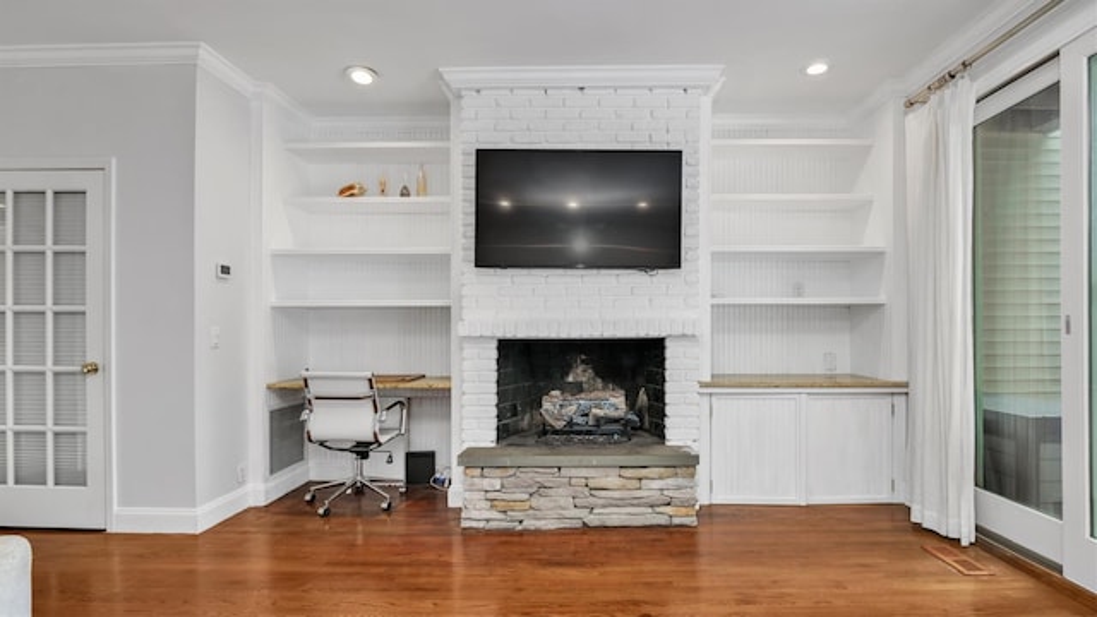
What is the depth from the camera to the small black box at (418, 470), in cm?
452.0
